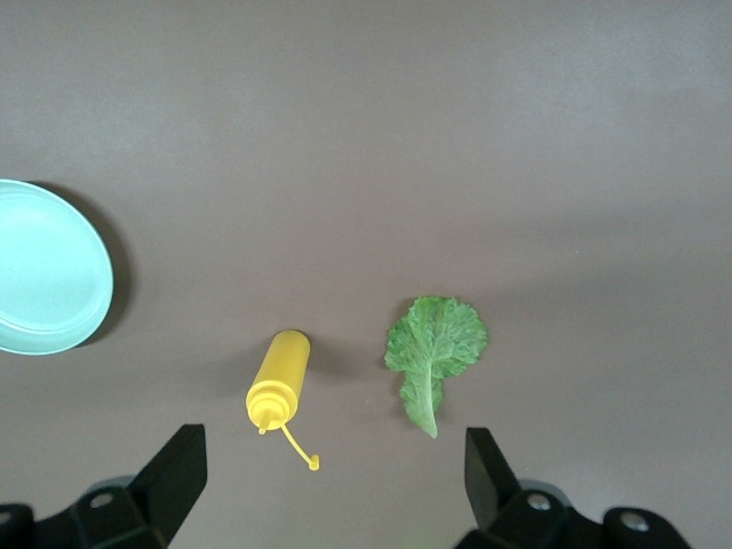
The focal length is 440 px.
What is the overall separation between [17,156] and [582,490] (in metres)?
0.810

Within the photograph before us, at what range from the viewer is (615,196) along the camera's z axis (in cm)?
50.5

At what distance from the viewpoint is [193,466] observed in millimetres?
141

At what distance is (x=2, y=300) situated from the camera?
0.505 meters

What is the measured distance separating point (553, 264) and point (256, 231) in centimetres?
34.8

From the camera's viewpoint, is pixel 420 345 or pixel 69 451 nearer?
pixel 420 345

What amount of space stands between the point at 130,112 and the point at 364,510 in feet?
1.875

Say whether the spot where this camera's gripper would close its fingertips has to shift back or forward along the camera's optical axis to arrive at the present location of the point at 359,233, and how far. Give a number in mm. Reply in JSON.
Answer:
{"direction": "forward", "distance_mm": 343}

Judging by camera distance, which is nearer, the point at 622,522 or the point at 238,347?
the point at 622,522

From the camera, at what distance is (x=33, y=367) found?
53.6 cm

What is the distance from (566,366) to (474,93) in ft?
1.151

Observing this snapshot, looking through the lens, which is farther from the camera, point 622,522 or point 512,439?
point 512,439

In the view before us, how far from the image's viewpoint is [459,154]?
1.600 feet

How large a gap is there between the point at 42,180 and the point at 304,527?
543 mm

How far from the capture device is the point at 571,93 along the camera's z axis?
475mm

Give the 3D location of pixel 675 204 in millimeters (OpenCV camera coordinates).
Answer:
(357, -84, 510)

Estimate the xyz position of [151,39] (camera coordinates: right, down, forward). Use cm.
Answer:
(-22.2, -24.3, 44.9)

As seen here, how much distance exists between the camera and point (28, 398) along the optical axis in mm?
546

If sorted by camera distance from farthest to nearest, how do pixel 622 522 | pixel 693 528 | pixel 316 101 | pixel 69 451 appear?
pixel 693 528 > pixel 69 451 > pixel 316 101 > pixel 622 522

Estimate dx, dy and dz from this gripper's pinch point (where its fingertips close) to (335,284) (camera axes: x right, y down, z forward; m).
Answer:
(-0.028, -0.051, 0.357)

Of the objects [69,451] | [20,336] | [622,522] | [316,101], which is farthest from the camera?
[69,451]

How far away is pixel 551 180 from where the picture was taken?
1.634ft

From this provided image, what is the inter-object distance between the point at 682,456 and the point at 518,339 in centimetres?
30.0

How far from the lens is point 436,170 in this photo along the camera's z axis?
491mm

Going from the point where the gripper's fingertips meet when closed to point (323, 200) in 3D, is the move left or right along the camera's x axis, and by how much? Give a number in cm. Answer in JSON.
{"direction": "left", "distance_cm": 4.0}

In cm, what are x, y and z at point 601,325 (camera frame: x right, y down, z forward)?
(28.8, 6.1, 54.5)

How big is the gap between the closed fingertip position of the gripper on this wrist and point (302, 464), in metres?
0.467
